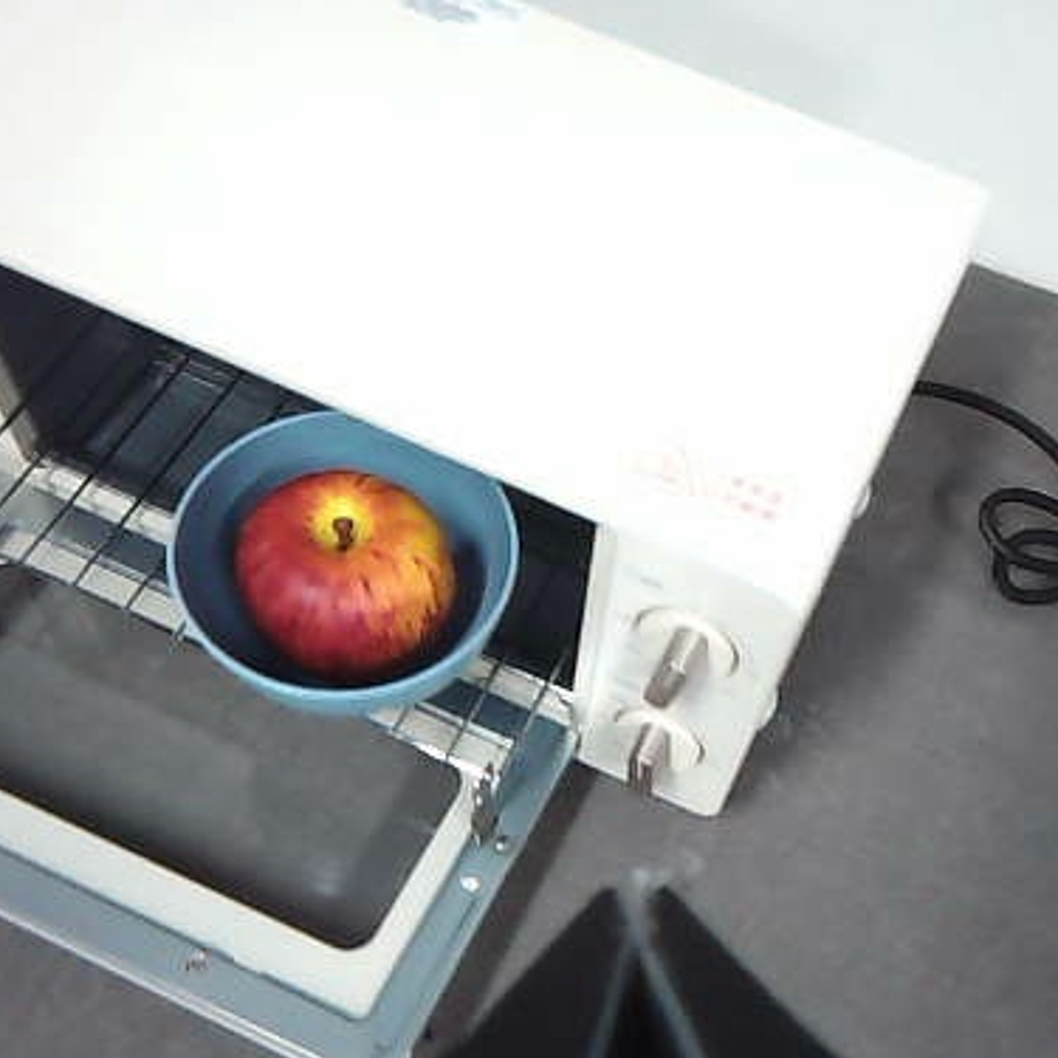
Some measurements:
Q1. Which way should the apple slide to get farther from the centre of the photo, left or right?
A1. left

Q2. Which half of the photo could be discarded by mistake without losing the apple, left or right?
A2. right

